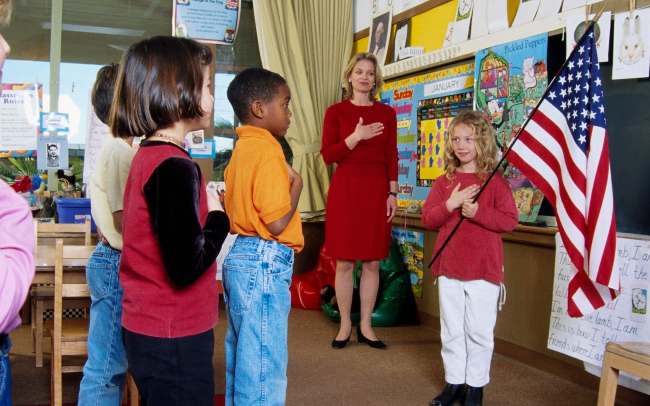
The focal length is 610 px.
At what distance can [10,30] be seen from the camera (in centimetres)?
480

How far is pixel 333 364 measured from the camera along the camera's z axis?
3168 millimetres

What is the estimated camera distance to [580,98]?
2.17 m

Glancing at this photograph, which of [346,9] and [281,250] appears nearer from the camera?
[281,250]

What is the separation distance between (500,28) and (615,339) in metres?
1.76

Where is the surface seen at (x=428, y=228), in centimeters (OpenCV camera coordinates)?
(44, 11, 260)

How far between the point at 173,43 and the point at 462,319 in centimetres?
168

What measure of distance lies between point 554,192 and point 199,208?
4.67ft

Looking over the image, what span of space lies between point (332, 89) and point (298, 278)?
1634 mm

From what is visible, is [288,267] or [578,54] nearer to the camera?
[288,267]

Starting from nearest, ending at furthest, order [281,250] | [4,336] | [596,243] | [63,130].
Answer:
[4,336] → [281,250] → [596,243] → [63,130]

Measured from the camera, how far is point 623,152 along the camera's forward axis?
269 centimetres

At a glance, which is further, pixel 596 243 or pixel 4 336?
pixel 596 243

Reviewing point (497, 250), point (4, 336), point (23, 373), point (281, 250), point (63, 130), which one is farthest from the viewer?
point (63, 130)

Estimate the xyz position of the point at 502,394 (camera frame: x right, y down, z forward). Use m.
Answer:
(0.80, 0.86, 2.76)

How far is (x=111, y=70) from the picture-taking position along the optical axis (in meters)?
2.03

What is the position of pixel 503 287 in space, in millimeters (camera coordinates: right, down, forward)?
(719, 343, 2473)

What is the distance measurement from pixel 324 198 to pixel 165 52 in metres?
3.73

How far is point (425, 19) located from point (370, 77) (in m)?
0.96

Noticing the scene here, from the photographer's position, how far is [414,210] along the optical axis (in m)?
4.17

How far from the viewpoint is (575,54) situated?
2199 millimetres

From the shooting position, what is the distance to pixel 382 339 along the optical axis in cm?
373

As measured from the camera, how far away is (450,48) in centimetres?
378
